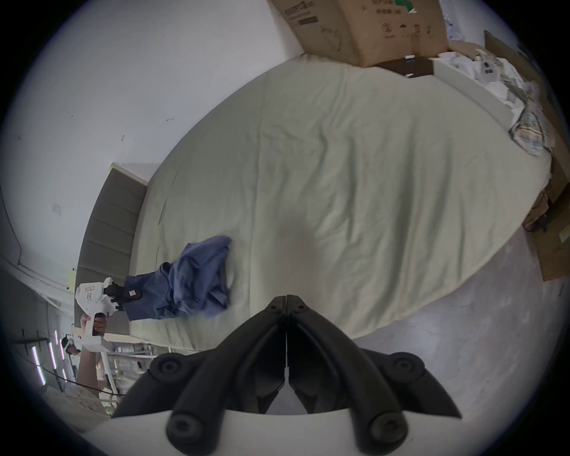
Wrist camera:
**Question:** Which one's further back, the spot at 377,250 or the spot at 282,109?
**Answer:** The spot at 282,109 is deeper.

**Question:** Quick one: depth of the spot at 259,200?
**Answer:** The depth is 0.32 m.

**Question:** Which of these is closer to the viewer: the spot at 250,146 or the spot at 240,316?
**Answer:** I'd say the spot at 240,316.

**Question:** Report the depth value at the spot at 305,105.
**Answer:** 0.38 m.

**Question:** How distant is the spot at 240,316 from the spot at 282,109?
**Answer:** 0.53 m or so.

